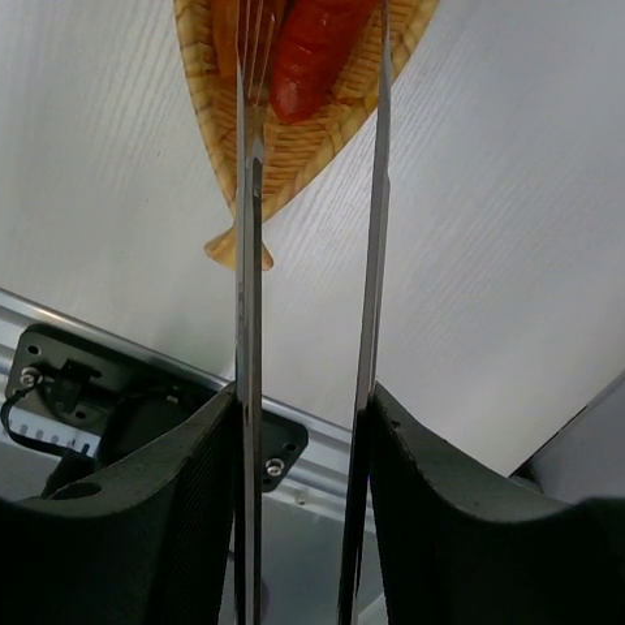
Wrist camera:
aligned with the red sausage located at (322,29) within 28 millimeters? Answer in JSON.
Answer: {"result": false}
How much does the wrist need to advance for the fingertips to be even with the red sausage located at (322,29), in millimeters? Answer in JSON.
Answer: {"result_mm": 135}
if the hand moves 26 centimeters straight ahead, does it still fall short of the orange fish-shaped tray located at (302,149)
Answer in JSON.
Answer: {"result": false}
